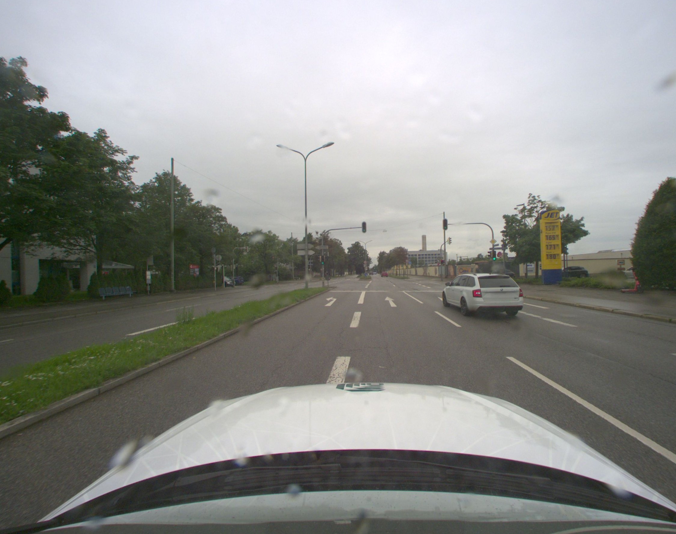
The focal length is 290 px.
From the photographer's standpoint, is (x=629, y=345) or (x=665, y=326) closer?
(x=629, y=345)

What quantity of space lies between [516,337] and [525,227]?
23959 mm

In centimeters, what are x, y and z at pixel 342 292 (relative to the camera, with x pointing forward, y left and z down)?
(2161, -37, 193)

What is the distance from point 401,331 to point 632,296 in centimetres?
1259

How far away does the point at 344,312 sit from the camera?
11033 mm

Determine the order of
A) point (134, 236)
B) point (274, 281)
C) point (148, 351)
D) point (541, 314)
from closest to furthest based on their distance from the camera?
point (148, 351), point (541, 314), point (134, 236), point (274, 281)

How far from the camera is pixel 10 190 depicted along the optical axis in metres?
13.9

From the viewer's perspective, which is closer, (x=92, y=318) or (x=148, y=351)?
(x=148, y=351)

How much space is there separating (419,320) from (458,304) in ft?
8.43

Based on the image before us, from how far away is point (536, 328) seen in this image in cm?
720

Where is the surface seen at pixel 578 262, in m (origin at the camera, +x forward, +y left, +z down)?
(39.73, -34.67, -0.58)

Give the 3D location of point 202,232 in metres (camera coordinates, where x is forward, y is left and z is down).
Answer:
(32.25, 14.36, -3.57)

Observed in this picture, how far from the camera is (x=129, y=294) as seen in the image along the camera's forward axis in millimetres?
22985

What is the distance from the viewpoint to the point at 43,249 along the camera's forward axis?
25.8 m

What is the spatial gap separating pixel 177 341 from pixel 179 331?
137 cm

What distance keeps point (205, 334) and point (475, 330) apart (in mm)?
6516

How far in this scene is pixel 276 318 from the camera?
9828 mm

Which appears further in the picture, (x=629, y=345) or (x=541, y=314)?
(x=541, y=314)

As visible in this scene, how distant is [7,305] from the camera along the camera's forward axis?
633 inches

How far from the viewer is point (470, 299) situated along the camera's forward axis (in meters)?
9.34

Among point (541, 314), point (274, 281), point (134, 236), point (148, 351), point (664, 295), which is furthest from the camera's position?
point (274, 281)

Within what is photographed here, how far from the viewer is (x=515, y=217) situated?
86.3ft

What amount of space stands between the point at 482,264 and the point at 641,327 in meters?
36.8
